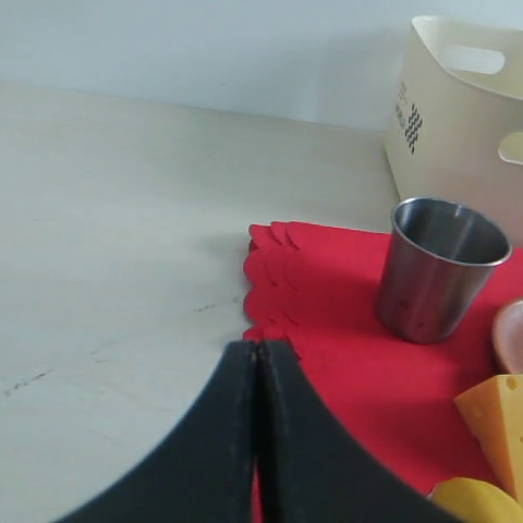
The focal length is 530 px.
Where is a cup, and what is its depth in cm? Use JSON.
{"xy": [418, 272], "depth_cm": 32.7}
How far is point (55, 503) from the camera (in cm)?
25.3
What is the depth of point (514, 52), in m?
0.60
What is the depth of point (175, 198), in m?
0.48
